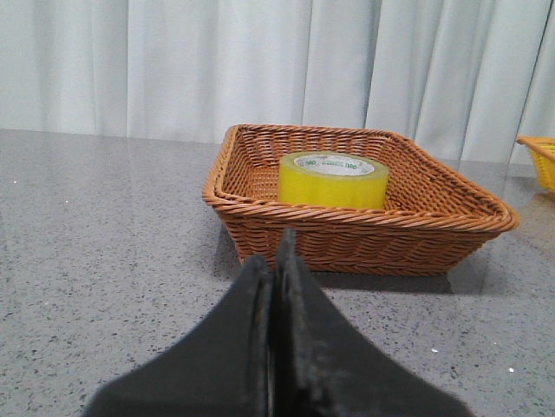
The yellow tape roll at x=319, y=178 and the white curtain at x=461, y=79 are 51.5 cm apart.
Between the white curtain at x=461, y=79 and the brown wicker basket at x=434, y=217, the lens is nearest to the brown wicker basket.
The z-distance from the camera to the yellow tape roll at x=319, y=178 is 38.9 cm.
